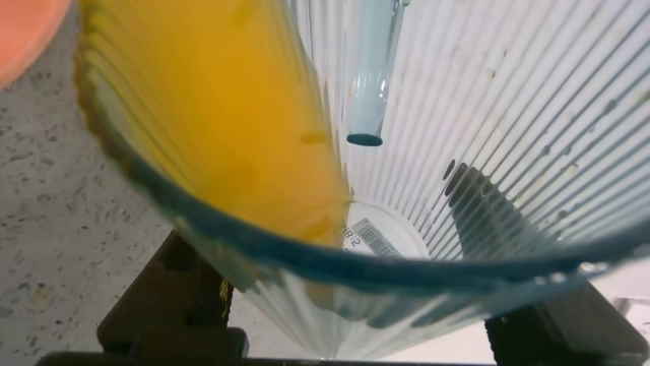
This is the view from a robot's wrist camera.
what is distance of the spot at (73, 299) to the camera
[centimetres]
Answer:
Roughly 15.5 cm
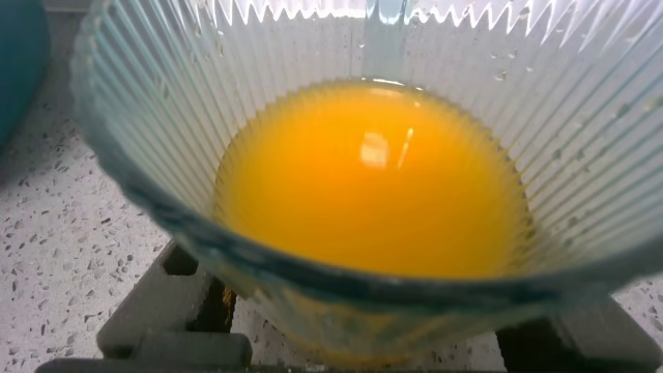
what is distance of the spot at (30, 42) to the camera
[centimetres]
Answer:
Roughly 17.7 cm
